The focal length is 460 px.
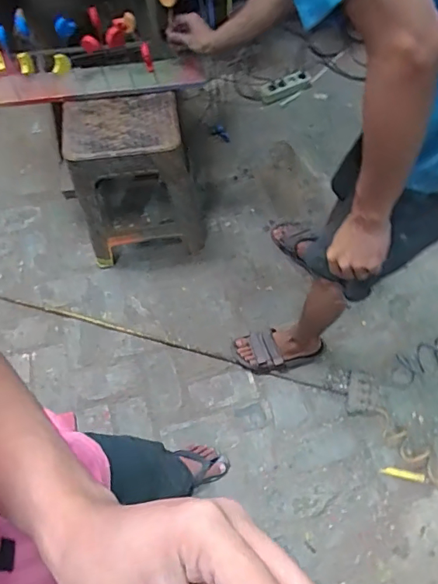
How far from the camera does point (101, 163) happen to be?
3.689 ft

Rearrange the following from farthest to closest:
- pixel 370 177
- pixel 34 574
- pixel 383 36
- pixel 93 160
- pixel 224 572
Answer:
pixel 93 160
pixel 370 177
pixel 383 36
pixel 34 574
pixel 224 572

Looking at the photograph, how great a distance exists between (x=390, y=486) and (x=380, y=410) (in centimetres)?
20.2

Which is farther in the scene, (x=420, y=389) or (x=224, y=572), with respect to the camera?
(x=420, y=389)

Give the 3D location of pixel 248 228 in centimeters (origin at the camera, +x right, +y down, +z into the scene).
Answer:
(10.1, -21.8, 157.5)

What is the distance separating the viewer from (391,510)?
1242 mm

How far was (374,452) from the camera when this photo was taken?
1281 mm

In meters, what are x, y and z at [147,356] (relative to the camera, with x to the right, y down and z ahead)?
(-0.220, 0.198, 1.409)

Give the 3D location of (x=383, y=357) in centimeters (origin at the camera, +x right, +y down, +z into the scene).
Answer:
(49.9, 19.9, 138.5)

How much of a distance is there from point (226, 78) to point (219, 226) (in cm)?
63.6

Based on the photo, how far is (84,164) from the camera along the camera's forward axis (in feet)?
3.687

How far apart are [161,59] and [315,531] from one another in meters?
1.341

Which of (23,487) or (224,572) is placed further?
(23,487)

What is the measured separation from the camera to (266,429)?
1.317 meters

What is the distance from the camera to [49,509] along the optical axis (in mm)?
230

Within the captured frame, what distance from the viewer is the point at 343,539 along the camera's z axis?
122.3 centimetres

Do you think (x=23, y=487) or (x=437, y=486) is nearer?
(x=23, y=487)

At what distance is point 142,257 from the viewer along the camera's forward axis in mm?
1535

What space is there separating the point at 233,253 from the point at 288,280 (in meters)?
0.204

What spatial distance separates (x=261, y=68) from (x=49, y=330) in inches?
50.99

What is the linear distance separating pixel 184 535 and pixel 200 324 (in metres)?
1.243

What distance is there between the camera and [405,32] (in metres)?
0.475

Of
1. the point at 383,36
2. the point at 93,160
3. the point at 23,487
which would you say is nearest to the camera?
the point at 23,487
